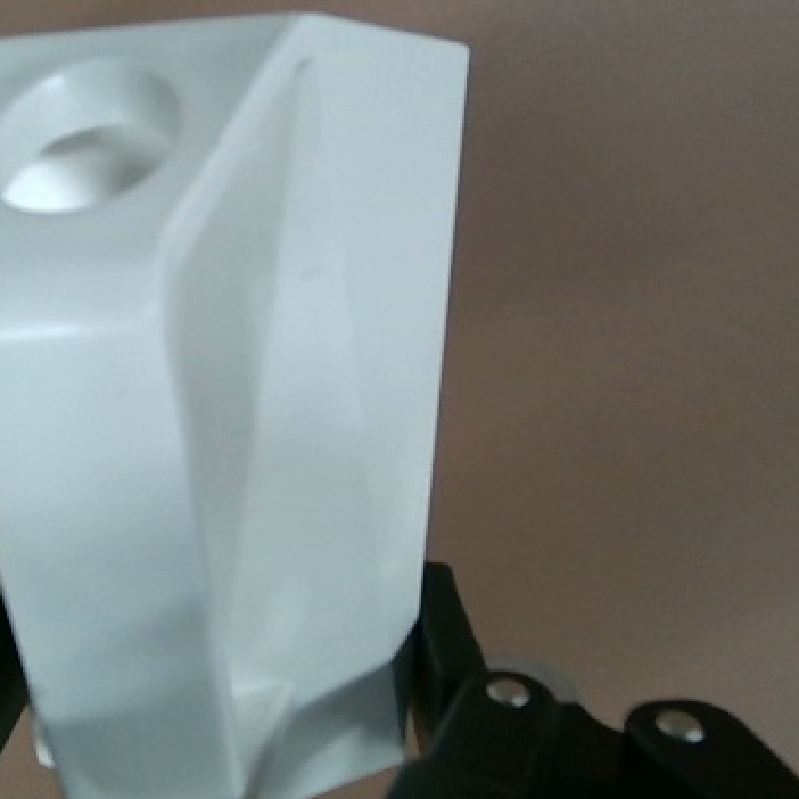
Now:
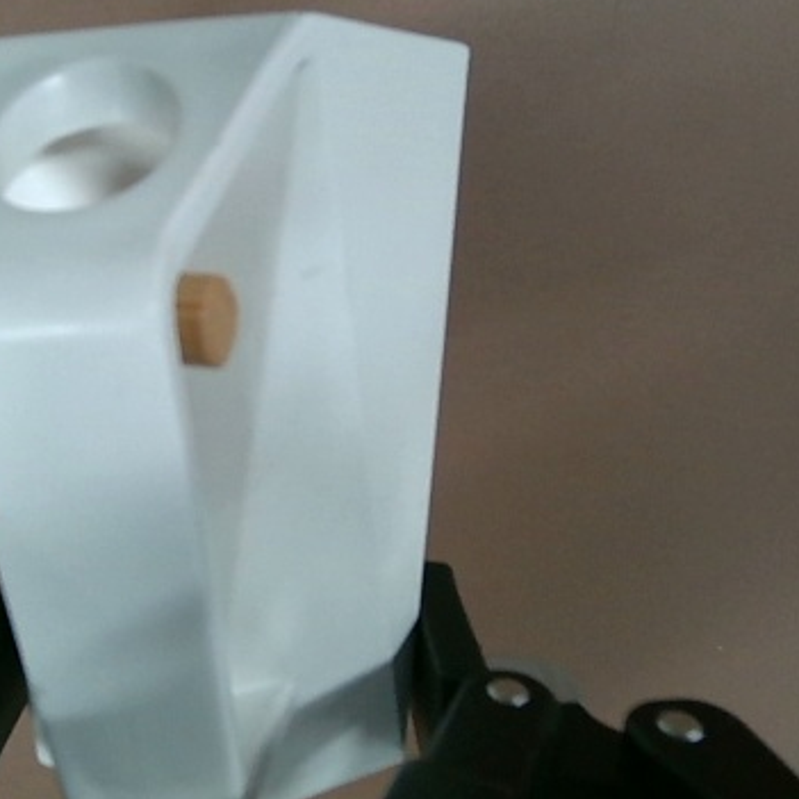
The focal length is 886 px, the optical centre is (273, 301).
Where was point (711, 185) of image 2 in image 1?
[587, 217]
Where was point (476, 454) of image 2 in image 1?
hidden
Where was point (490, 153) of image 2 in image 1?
hidden
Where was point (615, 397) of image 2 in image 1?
[494, 423]
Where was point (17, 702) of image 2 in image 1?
on the gripper
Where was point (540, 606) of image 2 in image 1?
hidden
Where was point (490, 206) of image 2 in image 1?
hidden
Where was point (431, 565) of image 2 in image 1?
on the gripper
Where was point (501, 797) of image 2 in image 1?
on the gripper
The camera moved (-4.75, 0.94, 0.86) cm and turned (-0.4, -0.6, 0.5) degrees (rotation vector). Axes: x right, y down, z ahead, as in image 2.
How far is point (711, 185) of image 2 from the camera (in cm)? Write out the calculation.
Match in image 1: (587, 217)
Lens distortion: small
Corrected for the turn = (587, 217) rotated by (0.4, 0.6, -0.5) degrees = (597, 208)
Shift in x = 597 - 711 = -114 px
Pixels from centre = 597 - 273 = 324 px
Depth = (focal length * move right - pixels from centre * move ahead) / shift = (886 * (-4.75) - 324 * 0.86) / (-114) = (-4208.5 - 278.64) / (-114) = -4487.14 / (-114) = 39.4 cm
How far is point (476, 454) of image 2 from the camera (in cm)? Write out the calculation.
Match in image 1: hidden, so can't triangulate
Depth by eye: about 39.3 cm
